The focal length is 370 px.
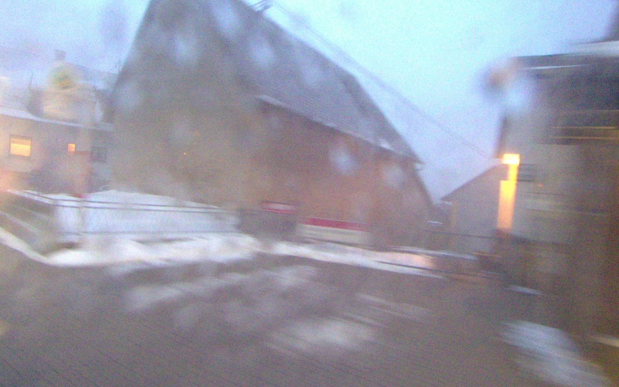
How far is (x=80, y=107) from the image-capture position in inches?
242

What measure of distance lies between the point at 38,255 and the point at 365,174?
22.1 ft

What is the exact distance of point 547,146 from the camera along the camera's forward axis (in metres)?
7.64

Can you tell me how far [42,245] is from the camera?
20.1 ft

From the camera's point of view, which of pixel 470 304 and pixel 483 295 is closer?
pixel 470 304

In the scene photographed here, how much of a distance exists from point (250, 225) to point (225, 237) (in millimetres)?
1334

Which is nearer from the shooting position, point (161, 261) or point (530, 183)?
point (161, 261)

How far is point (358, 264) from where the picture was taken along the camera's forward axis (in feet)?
28.9

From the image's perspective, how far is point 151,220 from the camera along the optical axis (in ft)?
29.1

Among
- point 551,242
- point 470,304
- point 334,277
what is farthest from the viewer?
point 334,277

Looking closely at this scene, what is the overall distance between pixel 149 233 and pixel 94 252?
136 centimetres

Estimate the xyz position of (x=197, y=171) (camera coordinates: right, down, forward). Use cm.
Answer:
(-364, -68, 1201)

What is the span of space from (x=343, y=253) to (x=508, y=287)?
12.0ft

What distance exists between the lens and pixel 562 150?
7496 mm

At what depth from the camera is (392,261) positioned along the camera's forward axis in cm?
966

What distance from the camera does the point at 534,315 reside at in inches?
222

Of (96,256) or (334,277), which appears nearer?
(96,256)

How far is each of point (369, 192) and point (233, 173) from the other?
431 cm

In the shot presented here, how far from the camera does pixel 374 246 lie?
8.82 meters

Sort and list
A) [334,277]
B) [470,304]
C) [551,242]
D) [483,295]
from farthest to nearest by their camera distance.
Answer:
[334,277]
[551,242]
[483,295]
[470,304]

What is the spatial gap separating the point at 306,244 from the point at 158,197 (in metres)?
6.98

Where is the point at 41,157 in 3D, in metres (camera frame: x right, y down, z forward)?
(-17.18, -2.21, 23.86)

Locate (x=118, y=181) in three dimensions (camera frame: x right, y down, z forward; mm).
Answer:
(-7979, -468, 15462)
